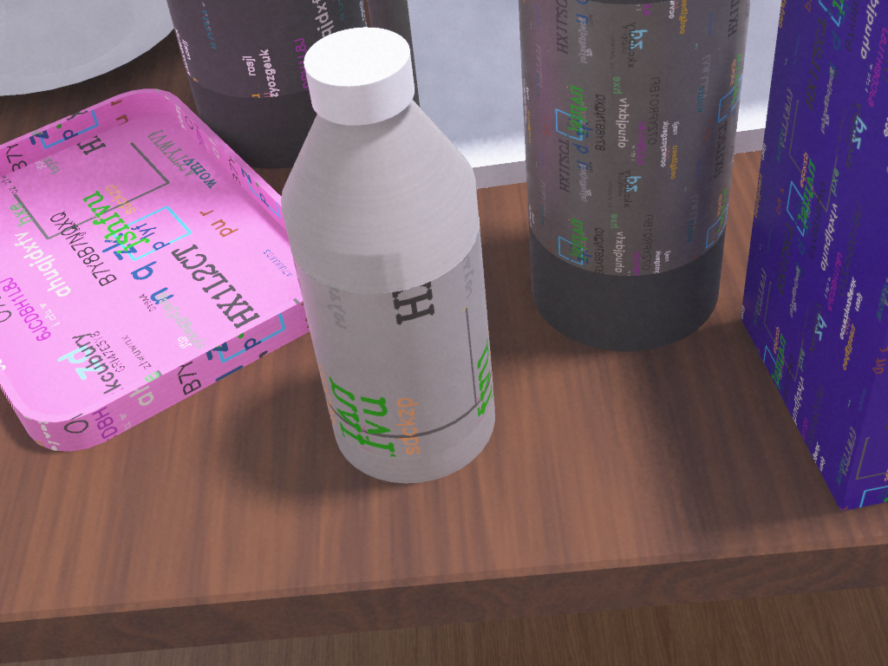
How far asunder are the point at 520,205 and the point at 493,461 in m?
0.145

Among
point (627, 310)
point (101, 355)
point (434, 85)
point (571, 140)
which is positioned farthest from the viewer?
point (434, 85)

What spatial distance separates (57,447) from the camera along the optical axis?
447 millimetres

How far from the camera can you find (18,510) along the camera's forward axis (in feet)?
1.410

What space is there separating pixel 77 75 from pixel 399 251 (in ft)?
1.099

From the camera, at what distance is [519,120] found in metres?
0.551

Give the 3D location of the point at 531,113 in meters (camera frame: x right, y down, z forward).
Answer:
(0.030, -0.076, 0.410)

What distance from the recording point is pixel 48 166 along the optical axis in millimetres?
574

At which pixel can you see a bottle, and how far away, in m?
[389,265], 0.349 m

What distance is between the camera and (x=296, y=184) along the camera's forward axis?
1.166 ft

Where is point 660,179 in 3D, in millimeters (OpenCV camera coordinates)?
(73, -52, 400)

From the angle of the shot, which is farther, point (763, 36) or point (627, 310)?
point (763, 36)

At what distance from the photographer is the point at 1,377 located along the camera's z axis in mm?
454

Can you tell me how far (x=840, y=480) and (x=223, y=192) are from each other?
303 millimetres

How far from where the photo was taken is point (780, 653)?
1186 millimetres

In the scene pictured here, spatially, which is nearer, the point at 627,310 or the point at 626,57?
the point at 626,57

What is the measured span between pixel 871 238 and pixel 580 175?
105mm

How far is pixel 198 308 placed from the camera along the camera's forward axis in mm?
493
